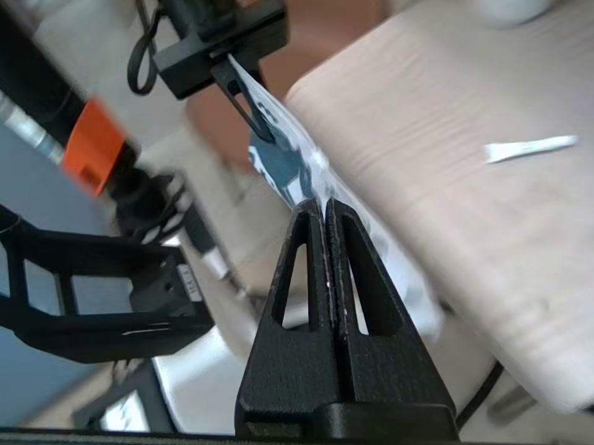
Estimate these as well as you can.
Prompt: Let me check the distance from the tube at column 531, row 148 to the spot at column 185, row 203. Report lengths in mm. Format: JSON
Response: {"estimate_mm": 563}

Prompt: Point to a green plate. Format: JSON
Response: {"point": null}

Prompt: How far back from the lens is the spot at column 509, row 83? Report lengths in mm. Format: JSON
Response: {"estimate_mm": 457}

Prompt: Which has the larger depth value, the spot at column 36, row 255 or the spot at column 582, row 203? Format: JSON
Response: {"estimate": "spot at column 582, row 203"}

